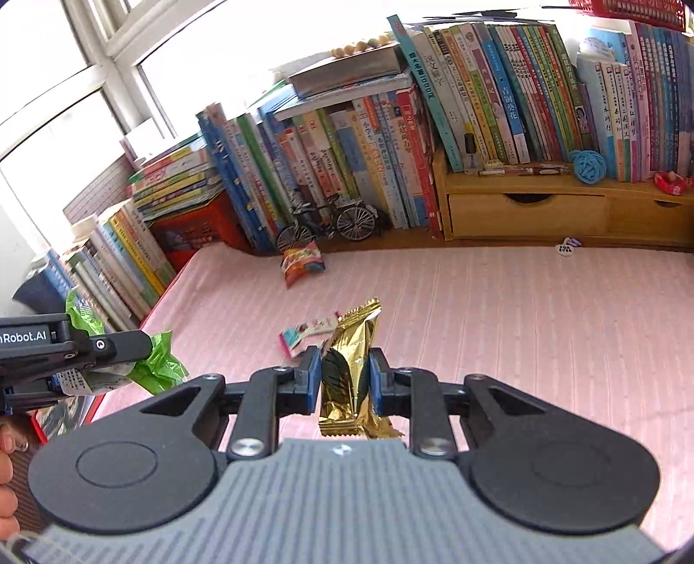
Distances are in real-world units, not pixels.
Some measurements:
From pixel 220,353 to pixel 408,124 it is 41.0 cm.
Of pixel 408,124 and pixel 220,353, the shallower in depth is pixel 408,124.
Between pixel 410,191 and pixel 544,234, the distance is 21.6 cm.
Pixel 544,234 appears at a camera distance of 39.8 cm.
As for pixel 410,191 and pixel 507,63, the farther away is pixel 410,191.
